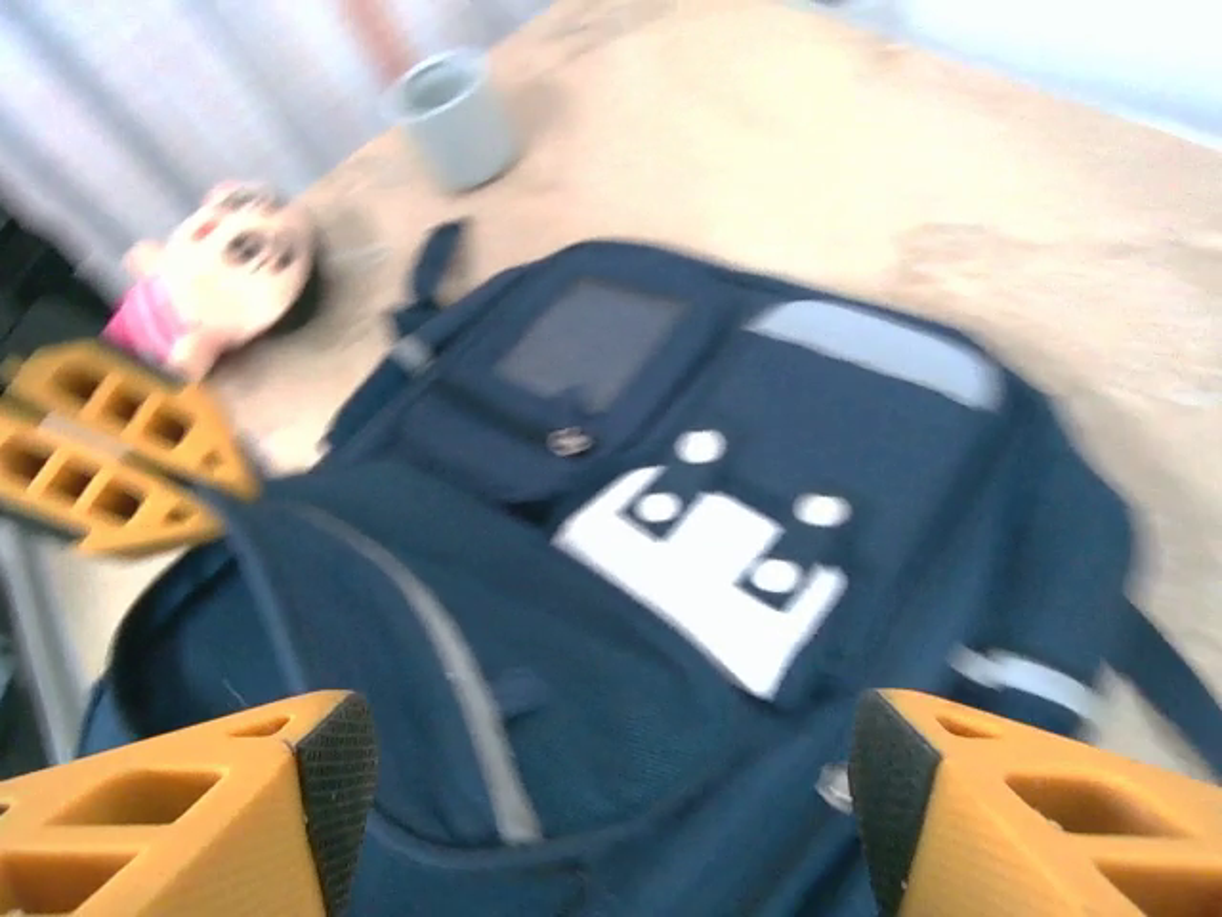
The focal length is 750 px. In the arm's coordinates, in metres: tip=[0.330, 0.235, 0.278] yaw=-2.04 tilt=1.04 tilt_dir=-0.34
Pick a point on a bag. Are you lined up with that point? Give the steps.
Bag: at (646, 505)
Where the gripper would land if it went straight down: (738, 843)
Gap right in the image ≈ -0.029 m
Gap up in the image ≈ 0.131 m
Image right, in the arm's axes = (cos(yaw), sin(yaw)) = (cos(-2.04), sin(-2.04)) = (-0.452, -0.892)
Image up, in the arm's axes = (-sin(yaw), cos(yaw)) = (0.892, -0.452)
Move = gap right · image right + gap up · image up = -0.029 · (-0.452, -0.892) + 0.131 · (0.892, -0.452) = (0.130, -0.033) m
Goal = tip + move = (0.330, 0.235) + (0.130, -0.033) = (0.460, 0.202) m
Distance to move = √(0.130² + (-0.033)²) = 0.134 m
Lined up (within 0.02 m)? 0.134 ≥ 0.02, so no
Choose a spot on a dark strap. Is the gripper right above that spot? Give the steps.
Dark strap: at (1148, 660)
Where the gripper would land if it went straight down: (738, 843)
Gap right in the image ≈ 0.165 m
Gap up in the image ≈ 0.070 m
Image right, in the arm's axes = (cos(yaw), sin(yaw)) = (cos(-2.04), sin(-2.04)) = (-0.452, -0.892)
Image up, in the arm's axes = (-sin(yaw), cos(yaw)) = (0.892, -0.452)
Move = gap right · image right + gap up · image up = 0.165 · (-0.452, -0.892) + 0.070 · (0.892, -0.452) = (-0.012, -0.179) m
Goal = tip + move = (0.330, 0.235) + (-0.012, -0.179) = (0.318, 0.056) m
Distance to move = √((-0.012)² + (-0.179)²) = 0.179 m
Lined up (within 0.02 m)? 0.179 ≥ 0.02, so no
